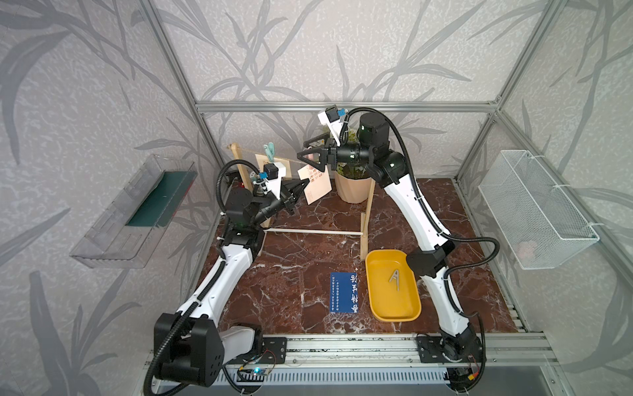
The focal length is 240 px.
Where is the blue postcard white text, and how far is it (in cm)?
(344, 286), 87.9 cm
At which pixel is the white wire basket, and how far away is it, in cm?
(550, 229), 61.6 cm
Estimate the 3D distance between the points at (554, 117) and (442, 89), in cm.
36.4
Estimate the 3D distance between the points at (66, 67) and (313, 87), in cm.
65.7
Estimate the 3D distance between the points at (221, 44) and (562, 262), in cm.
124.2
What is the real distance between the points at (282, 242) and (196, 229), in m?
0.357
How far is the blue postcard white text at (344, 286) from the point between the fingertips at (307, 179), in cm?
43.4
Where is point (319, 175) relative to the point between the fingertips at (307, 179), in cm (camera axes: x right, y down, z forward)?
3.4, -1.3, 2.1
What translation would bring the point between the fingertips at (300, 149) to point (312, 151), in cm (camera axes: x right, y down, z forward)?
3.5, 1.4, -5.2
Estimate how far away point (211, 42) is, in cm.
80.0
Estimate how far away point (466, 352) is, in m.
0.690
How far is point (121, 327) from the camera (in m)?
0.654
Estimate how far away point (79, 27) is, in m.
0.542
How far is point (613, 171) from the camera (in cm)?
59.1
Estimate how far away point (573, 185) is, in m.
0.688
